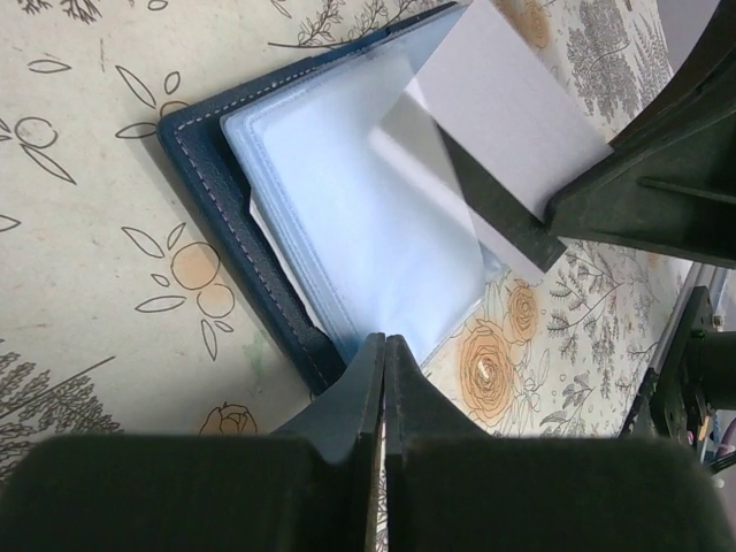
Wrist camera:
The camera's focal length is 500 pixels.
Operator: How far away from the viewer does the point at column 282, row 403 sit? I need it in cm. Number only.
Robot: 13.4
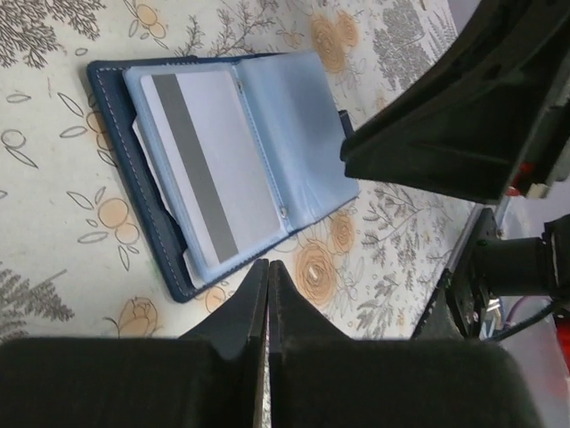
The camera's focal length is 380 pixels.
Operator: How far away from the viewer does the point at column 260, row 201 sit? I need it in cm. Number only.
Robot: 19.6
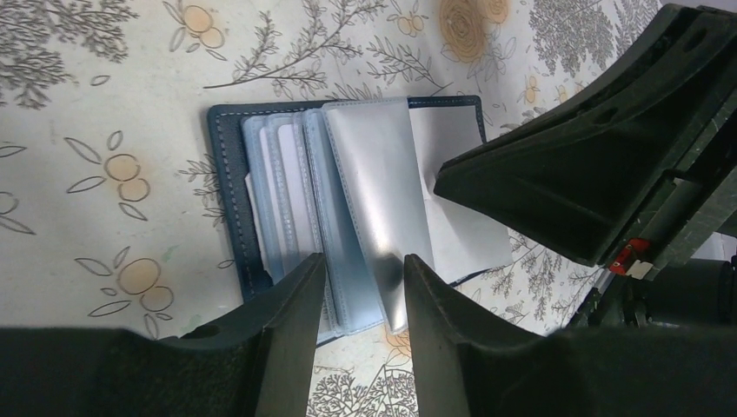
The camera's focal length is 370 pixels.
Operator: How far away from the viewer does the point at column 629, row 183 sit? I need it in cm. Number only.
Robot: 14.9
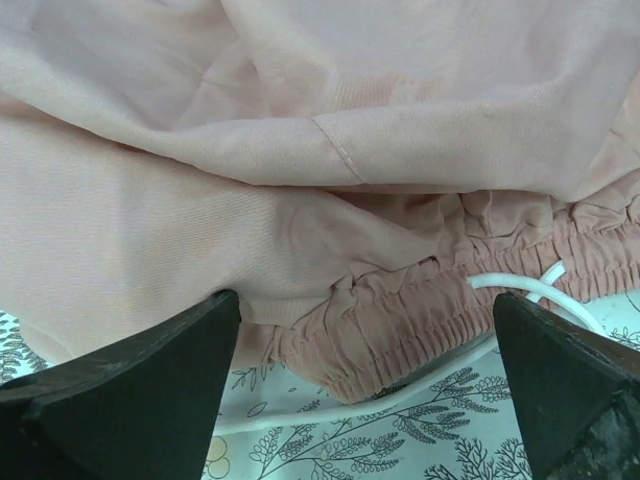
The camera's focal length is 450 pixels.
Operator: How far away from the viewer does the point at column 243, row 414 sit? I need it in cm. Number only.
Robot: 18.7
